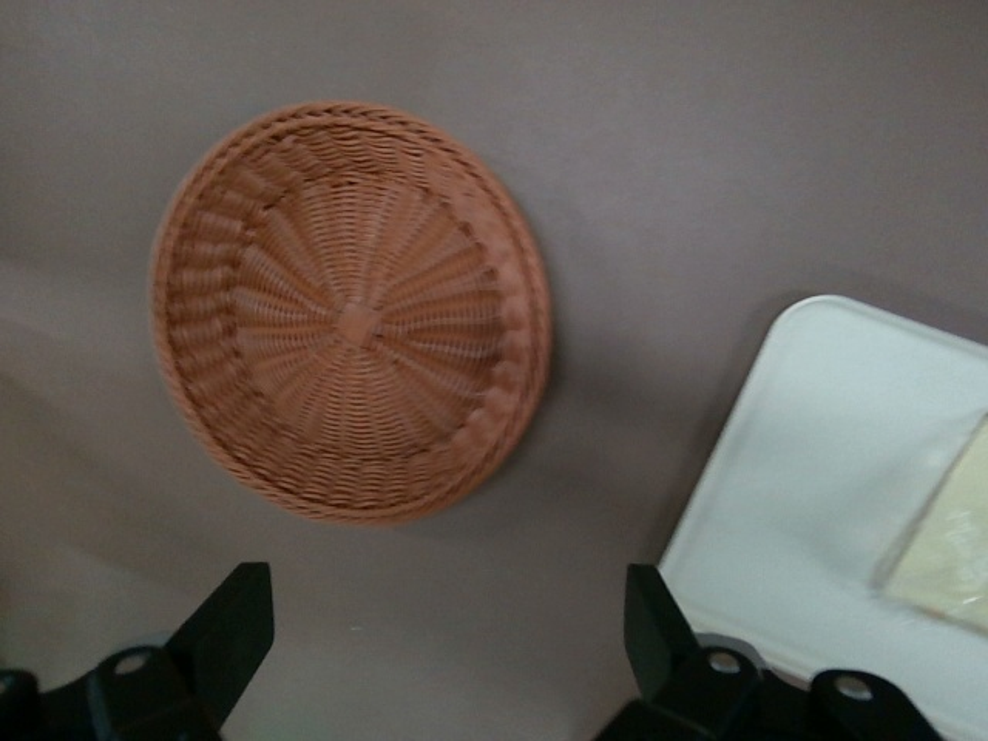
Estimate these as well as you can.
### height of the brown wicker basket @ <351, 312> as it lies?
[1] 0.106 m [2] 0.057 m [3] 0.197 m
2

